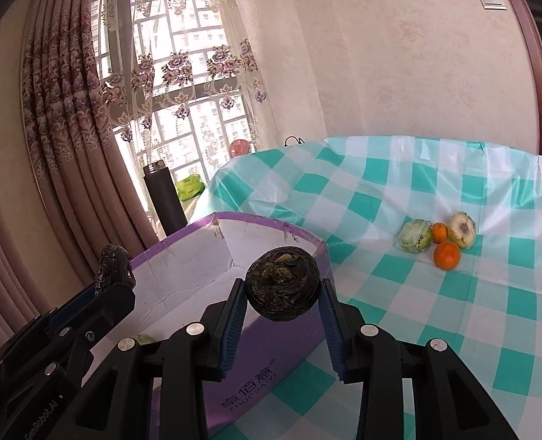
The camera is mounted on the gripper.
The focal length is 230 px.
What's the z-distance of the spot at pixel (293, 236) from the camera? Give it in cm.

29.3 cm

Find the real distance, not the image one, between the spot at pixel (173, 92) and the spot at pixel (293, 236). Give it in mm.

1004 mm

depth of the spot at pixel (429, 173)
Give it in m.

0.378 m

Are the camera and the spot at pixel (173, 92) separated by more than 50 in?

no

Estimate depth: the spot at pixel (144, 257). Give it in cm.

34.2 cm

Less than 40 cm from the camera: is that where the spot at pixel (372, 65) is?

no

